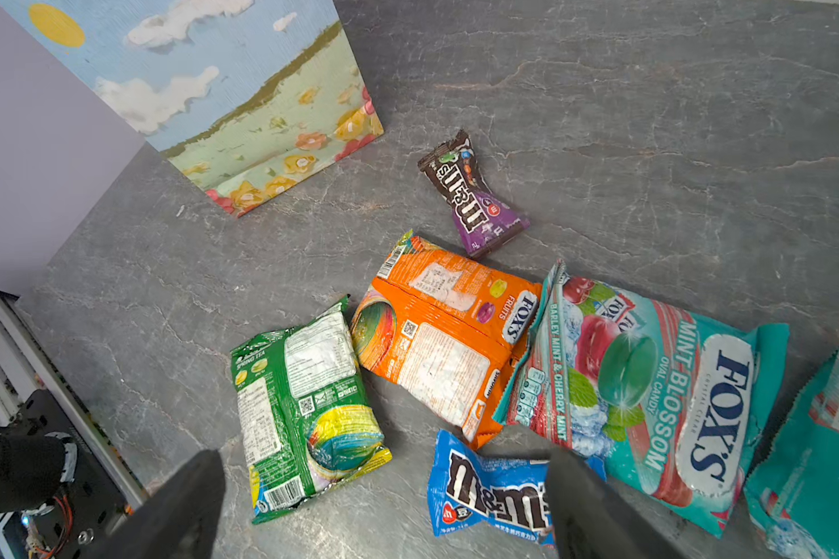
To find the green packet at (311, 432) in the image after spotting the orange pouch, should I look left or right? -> left
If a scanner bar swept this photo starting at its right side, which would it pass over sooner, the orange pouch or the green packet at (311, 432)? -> the orange pouch
